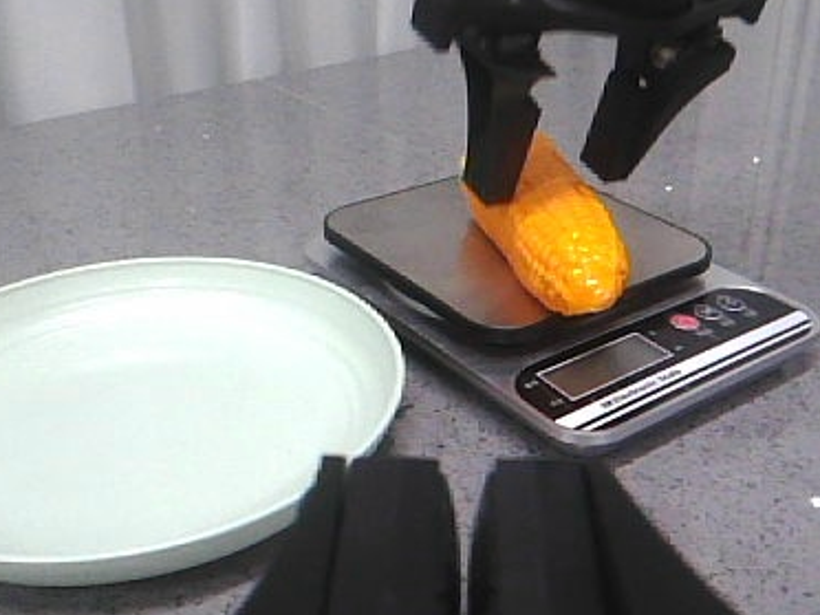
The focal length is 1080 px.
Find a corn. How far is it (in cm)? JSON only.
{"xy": [563, 245], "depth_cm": 41.7}
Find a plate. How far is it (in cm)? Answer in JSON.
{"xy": [106, 422], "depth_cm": 41.1}
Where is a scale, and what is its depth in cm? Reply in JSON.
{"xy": [695, 331], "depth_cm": 44.0}
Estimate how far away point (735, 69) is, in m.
0.861
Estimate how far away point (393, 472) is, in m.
0.109
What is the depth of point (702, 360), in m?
0.423
